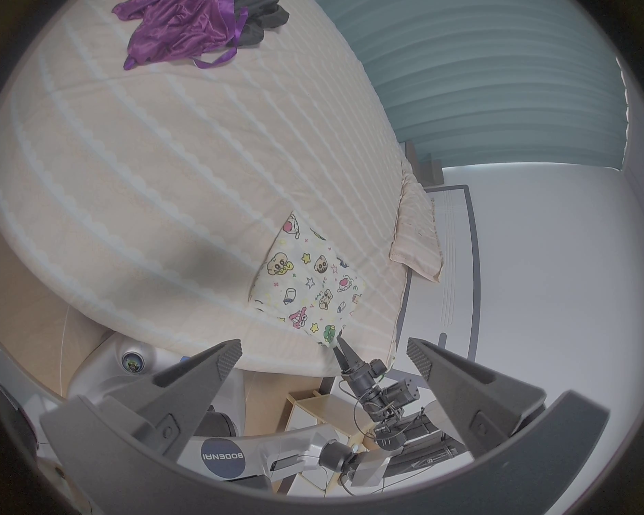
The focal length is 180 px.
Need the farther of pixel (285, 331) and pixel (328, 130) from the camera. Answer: pixel (328, 130)
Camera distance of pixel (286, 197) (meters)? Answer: 0.348 meters
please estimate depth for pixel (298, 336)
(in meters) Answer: 0.374 meters
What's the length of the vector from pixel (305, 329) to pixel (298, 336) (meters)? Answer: 0.036 meters
